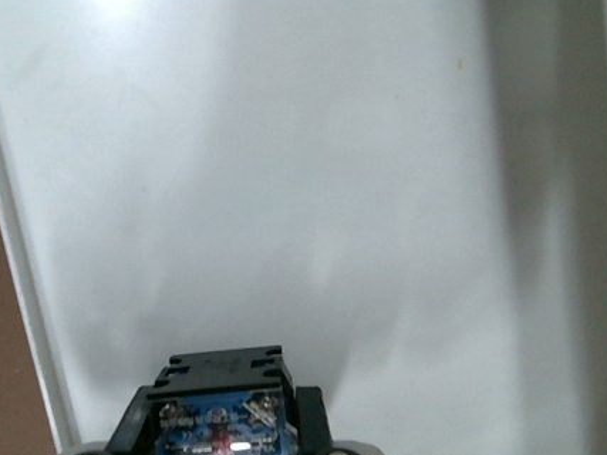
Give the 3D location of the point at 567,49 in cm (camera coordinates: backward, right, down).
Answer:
(-17.2, 8.1, -5.5)

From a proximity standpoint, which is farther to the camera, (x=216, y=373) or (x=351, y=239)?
(x=351, y=239)

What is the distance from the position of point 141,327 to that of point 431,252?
0.320 ft

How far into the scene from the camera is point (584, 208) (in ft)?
0.590

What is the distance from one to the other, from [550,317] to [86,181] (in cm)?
15.7

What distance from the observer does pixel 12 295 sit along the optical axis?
230 mm

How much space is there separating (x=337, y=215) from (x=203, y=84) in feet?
0.190

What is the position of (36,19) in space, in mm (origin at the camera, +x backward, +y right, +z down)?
(-157, -80, -62)

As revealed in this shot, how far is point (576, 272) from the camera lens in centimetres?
18.4

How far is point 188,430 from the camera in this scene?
13.7cm

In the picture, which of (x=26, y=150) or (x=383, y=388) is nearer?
(x=26, y=150)

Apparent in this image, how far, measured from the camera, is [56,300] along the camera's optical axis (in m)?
0.177

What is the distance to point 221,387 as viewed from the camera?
140mm

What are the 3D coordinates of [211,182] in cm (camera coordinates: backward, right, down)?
(-17.1, -2.9, -1.4)

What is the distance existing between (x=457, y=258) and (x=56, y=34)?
0.468 feet

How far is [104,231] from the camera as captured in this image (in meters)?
0.173

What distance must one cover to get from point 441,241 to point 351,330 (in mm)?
41

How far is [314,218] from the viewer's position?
175 millimetres

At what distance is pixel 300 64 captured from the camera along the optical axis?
0.546 feet
